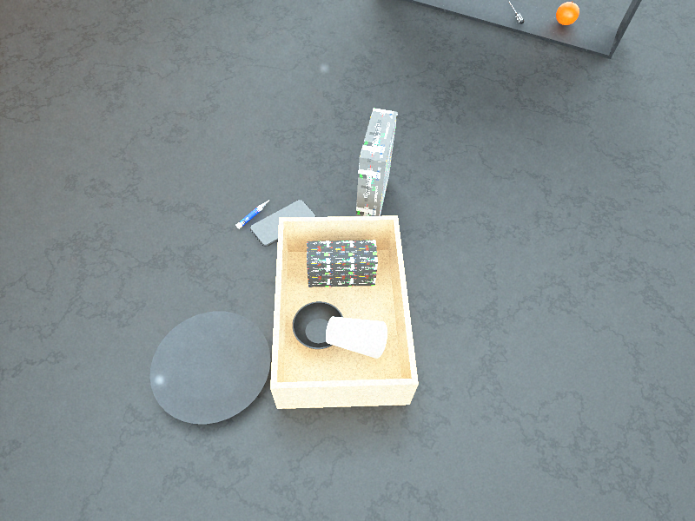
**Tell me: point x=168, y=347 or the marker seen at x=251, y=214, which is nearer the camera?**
point x=168, y=347

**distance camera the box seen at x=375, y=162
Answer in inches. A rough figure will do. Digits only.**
40

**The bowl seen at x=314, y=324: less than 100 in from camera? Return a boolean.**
True

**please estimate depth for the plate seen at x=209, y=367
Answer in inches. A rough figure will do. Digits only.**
39

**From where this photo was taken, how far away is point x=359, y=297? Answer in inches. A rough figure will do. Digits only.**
43

